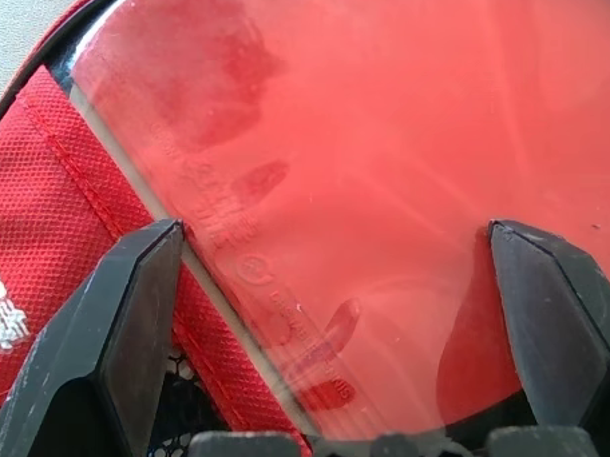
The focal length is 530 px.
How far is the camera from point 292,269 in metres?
0.127

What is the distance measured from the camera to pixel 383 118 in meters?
0.142

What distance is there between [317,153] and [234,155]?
2.2cm

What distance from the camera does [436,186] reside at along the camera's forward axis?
13.5 cm

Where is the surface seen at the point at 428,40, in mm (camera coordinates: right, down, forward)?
(35, -54, 149)

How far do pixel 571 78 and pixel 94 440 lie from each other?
144 mm

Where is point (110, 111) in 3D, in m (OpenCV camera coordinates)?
(-0.052, -0.031, 0.138)

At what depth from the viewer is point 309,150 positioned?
13.9cm

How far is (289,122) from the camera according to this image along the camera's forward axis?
0.465ft

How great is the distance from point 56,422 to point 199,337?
0.051m

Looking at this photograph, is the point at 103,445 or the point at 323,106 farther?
the point at 323,106

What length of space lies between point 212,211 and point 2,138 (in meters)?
0.059

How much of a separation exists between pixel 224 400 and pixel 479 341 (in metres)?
0.059

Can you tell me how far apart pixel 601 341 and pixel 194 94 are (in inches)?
4.39

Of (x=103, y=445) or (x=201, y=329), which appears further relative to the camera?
(x=201, y=329)

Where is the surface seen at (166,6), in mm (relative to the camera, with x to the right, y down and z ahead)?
(-40, -65, 150)

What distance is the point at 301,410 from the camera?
0.386ft

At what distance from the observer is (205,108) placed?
5.56 inches

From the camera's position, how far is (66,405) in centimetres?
7.3

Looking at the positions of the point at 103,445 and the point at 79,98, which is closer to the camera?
the point at 103,445

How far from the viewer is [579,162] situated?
0.136 m
